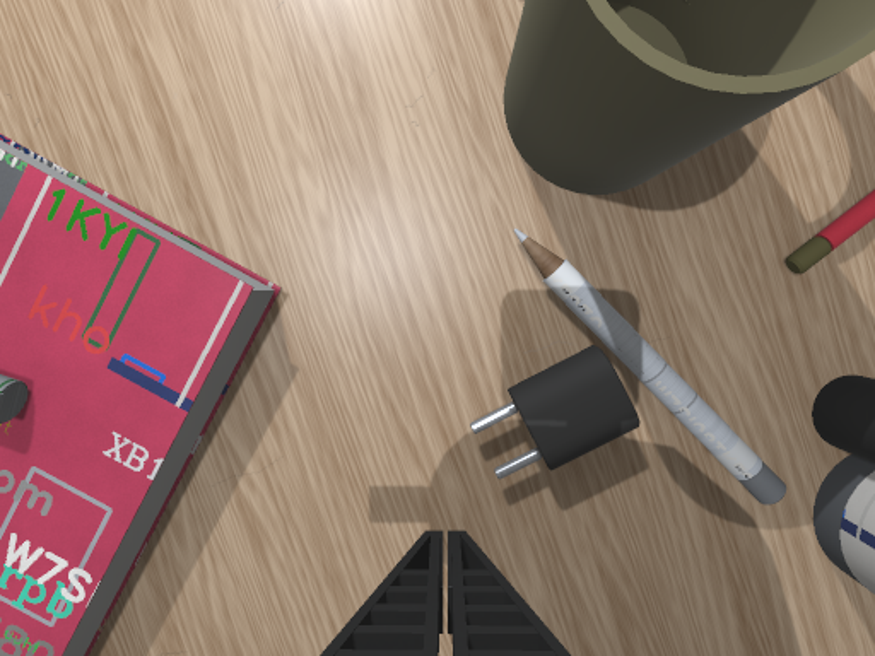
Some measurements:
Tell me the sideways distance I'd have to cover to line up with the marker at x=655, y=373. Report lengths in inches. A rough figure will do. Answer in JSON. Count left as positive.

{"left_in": -3}

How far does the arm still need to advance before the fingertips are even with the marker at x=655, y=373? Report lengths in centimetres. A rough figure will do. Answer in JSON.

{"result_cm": 9}

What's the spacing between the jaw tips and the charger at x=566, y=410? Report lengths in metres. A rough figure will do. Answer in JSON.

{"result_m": 0.09}

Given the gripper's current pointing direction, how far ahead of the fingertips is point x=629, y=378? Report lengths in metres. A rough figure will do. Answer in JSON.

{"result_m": 0.10}

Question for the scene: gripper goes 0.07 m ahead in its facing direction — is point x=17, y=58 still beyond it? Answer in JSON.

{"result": true}

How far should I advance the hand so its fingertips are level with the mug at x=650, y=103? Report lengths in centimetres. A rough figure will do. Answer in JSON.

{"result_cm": 1}

